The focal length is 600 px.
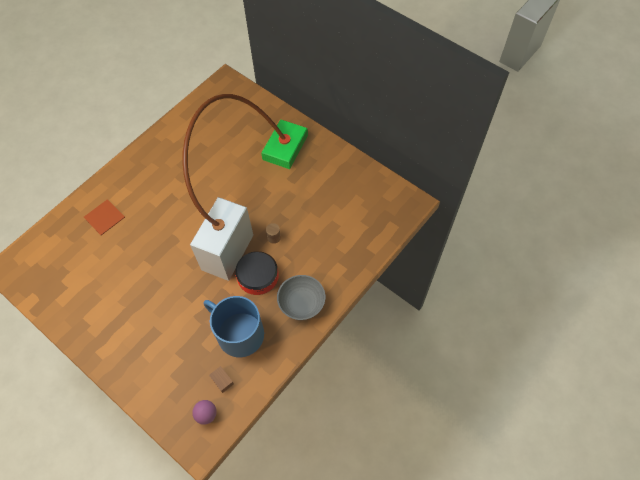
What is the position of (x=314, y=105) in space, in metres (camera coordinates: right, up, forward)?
(-0.014, 0.352, 1.559)

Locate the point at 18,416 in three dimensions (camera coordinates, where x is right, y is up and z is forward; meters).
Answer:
(-0.976, -0.571, 1.928)

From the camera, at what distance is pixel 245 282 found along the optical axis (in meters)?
1.18

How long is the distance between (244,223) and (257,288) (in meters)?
0.13

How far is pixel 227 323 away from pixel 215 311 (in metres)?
0.07

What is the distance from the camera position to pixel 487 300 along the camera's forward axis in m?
2.09

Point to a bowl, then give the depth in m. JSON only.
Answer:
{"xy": [301, 297], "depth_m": 1.193}

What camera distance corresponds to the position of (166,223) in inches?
50.49

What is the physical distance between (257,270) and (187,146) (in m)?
0.28

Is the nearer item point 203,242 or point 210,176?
point 203,242

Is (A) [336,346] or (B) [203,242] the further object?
(A) [336,346]

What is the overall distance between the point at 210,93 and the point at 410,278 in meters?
0.88

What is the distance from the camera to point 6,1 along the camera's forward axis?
9.324 feet

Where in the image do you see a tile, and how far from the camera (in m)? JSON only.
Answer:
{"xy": [104, 217], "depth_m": 1.288}

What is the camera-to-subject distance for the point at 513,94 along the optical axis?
2527 mm

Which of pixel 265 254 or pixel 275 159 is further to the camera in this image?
pixel 275 159

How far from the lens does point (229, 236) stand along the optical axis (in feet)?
3.71

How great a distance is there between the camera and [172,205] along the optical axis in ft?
4.28

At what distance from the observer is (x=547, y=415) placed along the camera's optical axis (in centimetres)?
190.4
